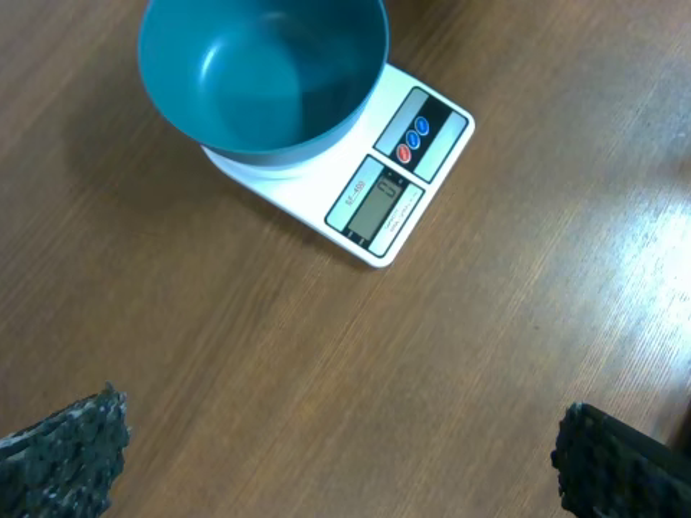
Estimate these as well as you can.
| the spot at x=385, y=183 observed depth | 376 mm. |
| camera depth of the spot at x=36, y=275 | 387 mm. |
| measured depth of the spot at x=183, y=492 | 348 mm. |
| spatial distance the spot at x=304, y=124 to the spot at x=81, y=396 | 276 mm. |
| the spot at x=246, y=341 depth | 370 mm. |
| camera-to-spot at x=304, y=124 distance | 367 mm. |
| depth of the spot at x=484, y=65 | 417 mm. |
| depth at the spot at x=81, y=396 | 365 mm. |
